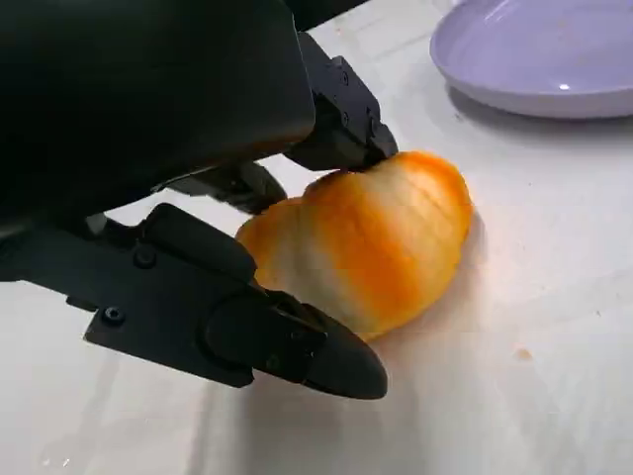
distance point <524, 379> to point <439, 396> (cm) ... 3
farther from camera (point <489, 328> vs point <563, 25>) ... point <563, 25>
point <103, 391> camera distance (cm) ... 21
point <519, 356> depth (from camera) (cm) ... 13
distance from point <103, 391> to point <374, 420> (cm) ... 16
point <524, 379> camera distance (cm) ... 13
